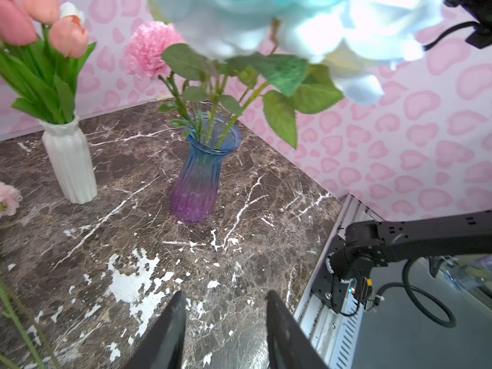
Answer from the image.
Which image half, left or right, should the arm drop a lid in so it is on the other side from the white vase?
=> right
If the white vase were nudged slightly to the left from the camera's view, would the white vase and the ruffled pink flower at column 149, row 52 end up closer together or further apart?
=> further apart
Suppose a depth-based mist overlay is applied to the picture. Which of the ruffled pink flower at column 149, row 52 or the white vase would be hidden less by the mist?
=> the ruffled pink flower
If both were the same real size, which would look smaller in the photo: the ruffled pink flower at column 149, row 52 or the white vase?
=> the white vase
Measuring distance in pixels from the image's bottom edge, which of the ruffled pink flower at column 149, row 52 or the white vase is closer?
=> the white vase
